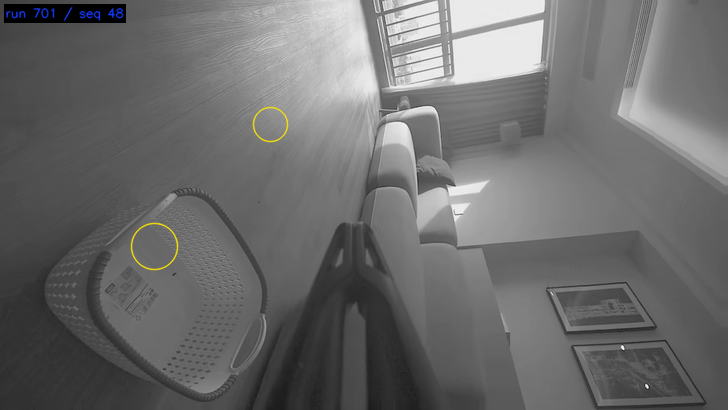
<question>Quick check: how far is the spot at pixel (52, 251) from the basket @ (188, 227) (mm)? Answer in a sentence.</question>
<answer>distance from the spot at pixel (52, 251) to the basket @ (188, 227) is roughly 172 mm</answer>
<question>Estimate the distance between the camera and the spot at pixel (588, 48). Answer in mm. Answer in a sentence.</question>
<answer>The distance between the lens and the spot at pixel (588, 48) is 2952 mm.</answer>
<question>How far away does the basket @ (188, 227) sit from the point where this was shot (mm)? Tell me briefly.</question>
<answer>The scene depth at the basket @ (188, 227) is 482 mm.</answer>
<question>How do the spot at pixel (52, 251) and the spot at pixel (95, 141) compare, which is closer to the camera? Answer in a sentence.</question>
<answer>Of the spot at pixel (52, 251) and the spot at pixel (95, 141), nearest the camera position is the spot at pixel (52, 251).</answer>
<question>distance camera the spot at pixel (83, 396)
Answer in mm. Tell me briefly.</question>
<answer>The depth of the spot at pixel (83, 396) is 360 mm.</answer>
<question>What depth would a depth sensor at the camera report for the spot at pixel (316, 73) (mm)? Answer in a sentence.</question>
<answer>As far as I can tell, the spot at pixel (316, 73) is 1399 mm from the camera.</answer>
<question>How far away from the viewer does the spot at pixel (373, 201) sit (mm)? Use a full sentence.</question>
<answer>The distance between the camera and the spot at pixel (373, 201) comes out to 1812 mm.</answer>
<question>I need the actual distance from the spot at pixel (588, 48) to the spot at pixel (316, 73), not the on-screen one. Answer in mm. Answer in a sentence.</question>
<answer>From the spot at pixel (588, 48) to the spot at pixel (316, 73) it is 3309 mm.</answer>
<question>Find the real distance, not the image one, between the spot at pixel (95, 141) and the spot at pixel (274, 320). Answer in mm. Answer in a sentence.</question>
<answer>Taking depth into account, the spot at pixel (95, 141) and the spot at pixel (274, 320) are 623 mm apart.</answer>
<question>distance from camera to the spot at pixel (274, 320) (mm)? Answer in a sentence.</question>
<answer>The estimated depth of the spot at pixel (274, 320) from the camera is 817 mm.</answer>
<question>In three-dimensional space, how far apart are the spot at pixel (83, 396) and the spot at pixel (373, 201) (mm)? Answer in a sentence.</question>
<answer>The spot at pixel (83, 396) and the spot at pixel (373, 201) are 1544 mm apart.</answer>
